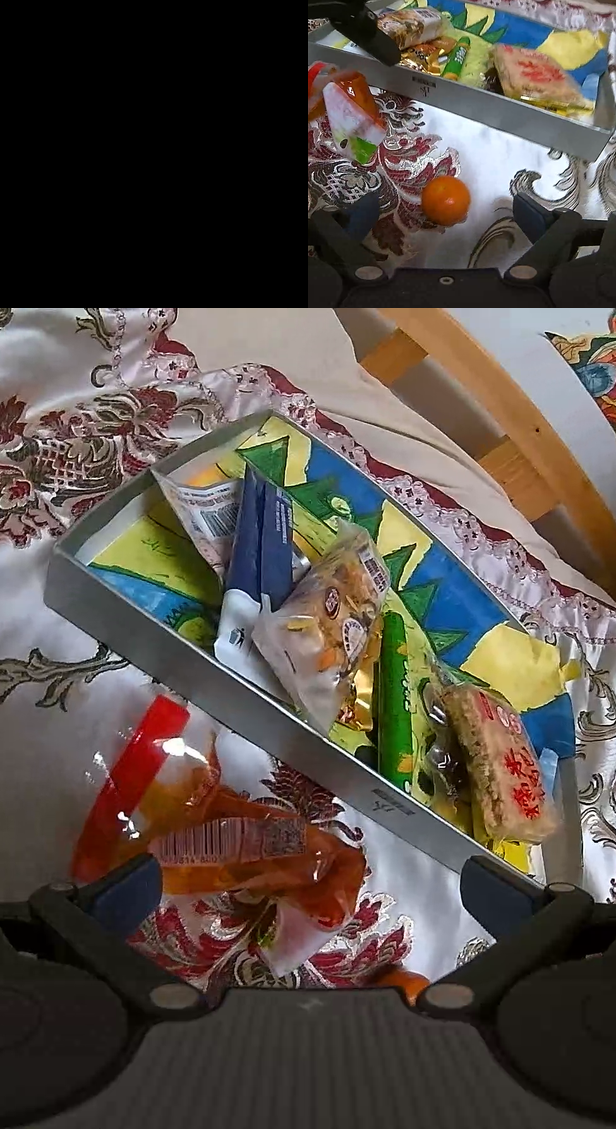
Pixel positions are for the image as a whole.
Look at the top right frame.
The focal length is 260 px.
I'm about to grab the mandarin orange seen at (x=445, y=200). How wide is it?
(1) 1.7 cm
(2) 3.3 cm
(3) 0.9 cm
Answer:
2
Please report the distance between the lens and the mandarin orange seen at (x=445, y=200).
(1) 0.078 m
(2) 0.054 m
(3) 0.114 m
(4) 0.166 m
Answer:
4
